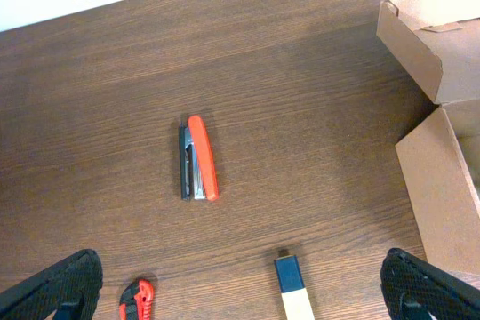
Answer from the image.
What is the forward (approach-axis) distance from the jaw tips to the box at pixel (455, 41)? Report lengths in millimetres. Return JSON.
Answer: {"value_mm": 222}
Determine if the box is positioned left of the end effector. Return JSON.
Answer: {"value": false}
